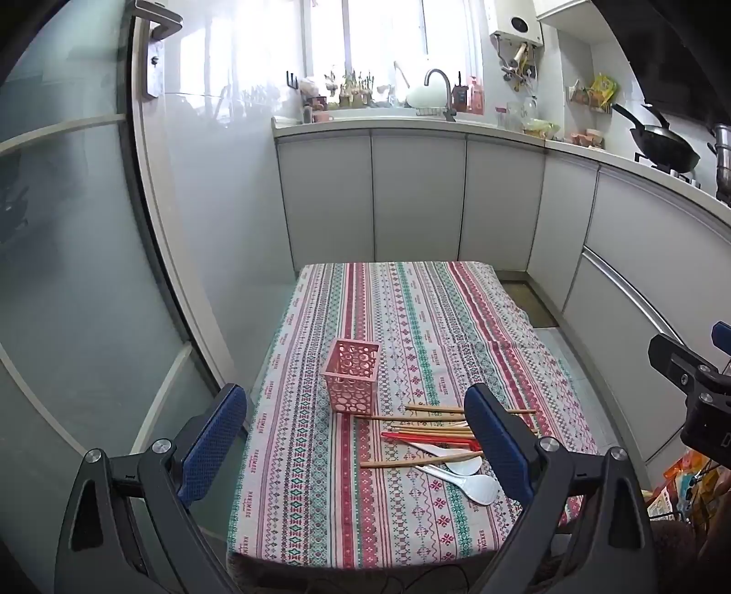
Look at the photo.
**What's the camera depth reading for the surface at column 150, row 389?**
~30.4 cm.

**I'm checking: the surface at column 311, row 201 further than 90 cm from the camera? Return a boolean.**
True

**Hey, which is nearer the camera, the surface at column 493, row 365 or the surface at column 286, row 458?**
The surface at column 286, row 458.

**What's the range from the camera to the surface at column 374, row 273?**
~83.2 cm.

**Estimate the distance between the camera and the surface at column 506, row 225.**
~116.9 cm.

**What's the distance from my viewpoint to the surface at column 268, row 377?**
~50.7 cm.

